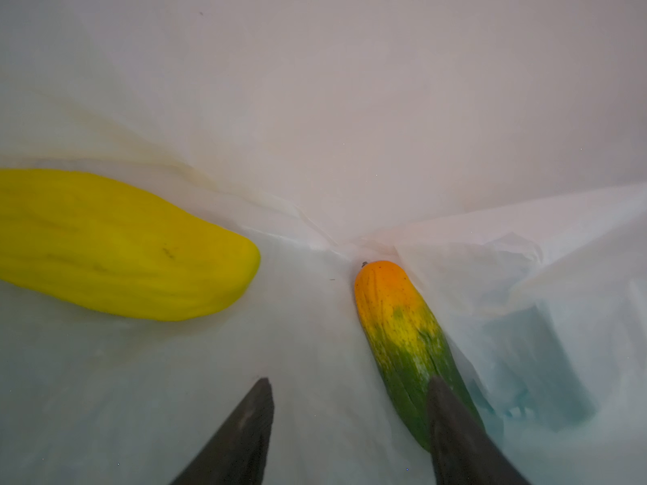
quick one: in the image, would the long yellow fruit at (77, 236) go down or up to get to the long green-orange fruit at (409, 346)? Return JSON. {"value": "down"}
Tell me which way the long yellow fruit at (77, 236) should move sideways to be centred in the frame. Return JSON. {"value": "right"}
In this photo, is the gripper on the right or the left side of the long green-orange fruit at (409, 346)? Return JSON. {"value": "left"}
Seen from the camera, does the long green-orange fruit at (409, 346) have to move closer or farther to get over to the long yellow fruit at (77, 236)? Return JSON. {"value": "closer"}
